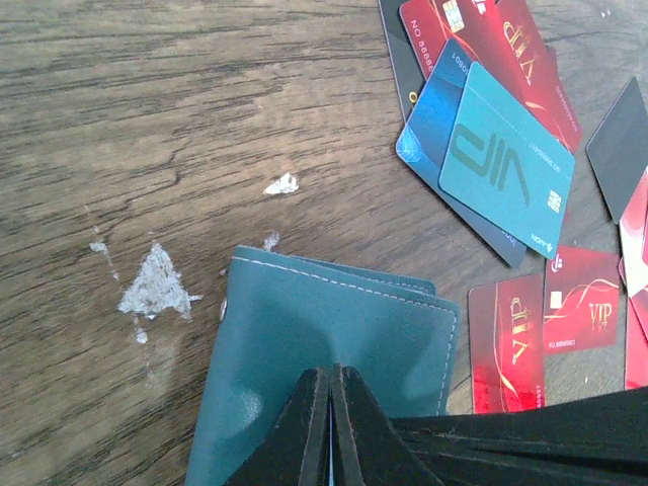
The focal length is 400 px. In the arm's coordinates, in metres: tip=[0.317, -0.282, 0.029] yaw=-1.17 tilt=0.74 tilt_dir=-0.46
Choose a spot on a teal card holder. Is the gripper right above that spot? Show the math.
Teal card holder: pixel (304, 334)
Going straight down, the gripper lands at: (321, 386)
Offset right in the image ≈ -0.004 m
Offset up in the image ≈ 0.014 m
Image right, in the arm's axes = (cos(yaw), sin(yaw)) = (cos(-1.17), sin(-1.17)) = (0.390, -0.921)
Image up, in the arm's axes = (-sin(yaw), cos(yaw)) = (0.921, 0.390)
Move = offset right × image right + offset up × image up = -0.004 × (0.390, -0.921) + 0.014 × (0.921, 0.390) = (0.011, 0.009) m
Target = tip + move = (0.317, -0.282) + (0.011, 0.009) = (0.328, -0.273) m
Length of the move = √(0.011² + 0.009²) = 0.014 m
Lined up (within 0.02 m)? 0.014 < 0.02, so yes
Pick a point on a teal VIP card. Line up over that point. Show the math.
Teal VIP card: pixel (503, 167)
Going straight down, the gripper lands at: (321, 386)
Offset right in the image ≈ 0.098 m
Offset up in the image ≈ 0.068 m
Image right, in the arm's axes = (cos(yaw), sin(yaw)) = (cos(-1.17), sin(-1.17)) = (0.390, -0.921)
Image up, in the arm's axes = (-sin(yaw), cos(yaw)) = (0.921, 0.390)
Move = offset right × image right + offset up × image up = 0.098 × (0.390, -0.921) + 0.068 × (0.921, 0.390) = (0.101, -0.064) m
Target = tip + move = (0.317, -0.282) + (0.101, -0.064) = (0.418, -0.346) m
Length of the move = √(0.101² + (-0.064)²) = 0.120 m
Lined up before moving (within 0.02 m)? 0.120 ≥ 0.02, so no
